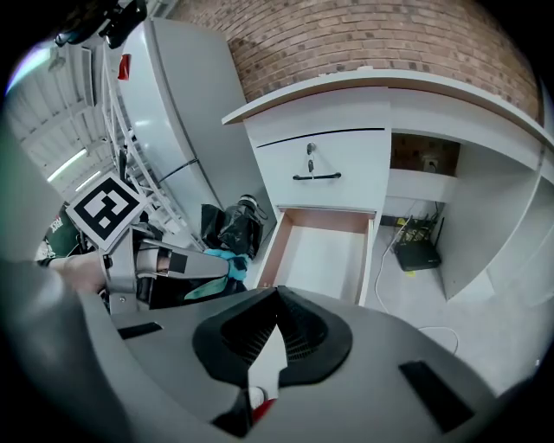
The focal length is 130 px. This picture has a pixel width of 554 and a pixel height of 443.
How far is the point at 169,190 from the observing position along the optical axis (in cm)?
64.2

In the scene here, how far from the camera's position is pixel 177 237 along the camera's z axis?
1.369 meters

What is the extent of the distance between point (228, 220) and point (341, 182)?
0.805 feet

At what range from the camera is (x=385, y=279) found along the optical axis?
500 mm

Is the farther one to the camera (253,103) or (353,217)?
(353,217)

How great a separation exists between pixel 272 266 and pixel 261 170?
303mm

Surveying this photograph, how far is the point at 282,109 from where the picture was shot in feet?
0.735

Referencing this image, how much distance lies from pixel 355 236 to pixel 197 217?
792mm

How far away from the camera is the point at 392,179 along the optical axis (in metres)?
0.496

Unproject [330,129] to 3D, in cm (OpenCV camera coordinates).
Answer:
(10.1, -18.1, 21.4)

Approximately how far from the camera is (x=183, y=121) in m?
0.365

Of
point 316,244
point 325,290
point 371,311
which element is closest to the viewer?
point 371,311

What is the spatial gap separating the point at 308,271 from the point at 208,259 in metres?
0.360

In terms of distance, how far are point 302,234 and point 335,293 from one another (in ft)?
0.764

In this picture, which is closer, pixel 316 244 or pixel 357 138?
pixel 357 138

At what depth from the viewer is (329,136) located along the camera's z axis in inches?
8.67

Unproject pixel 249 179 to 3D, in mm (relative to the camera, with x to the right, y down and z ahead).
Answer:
(-171, -254, 752)

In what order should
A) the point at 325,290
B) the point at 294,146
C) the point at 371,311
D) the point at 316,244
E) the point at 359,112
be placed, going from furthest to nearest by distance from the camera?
the point at 316,244, the point at 325,290, the point at 294,146, the point at 359,112, the point at 371,311

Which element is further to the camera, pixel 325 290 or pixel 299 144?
pixel 325 290

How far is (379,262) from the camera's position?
0.572 m

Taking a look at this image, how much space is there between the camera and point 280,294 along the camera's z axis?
93mm

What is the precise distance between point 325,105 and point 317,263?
1.399 feet

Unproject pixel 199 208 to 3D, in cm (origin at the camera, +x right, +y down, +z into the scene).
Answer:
(-41.0, -6.7, 62.0)
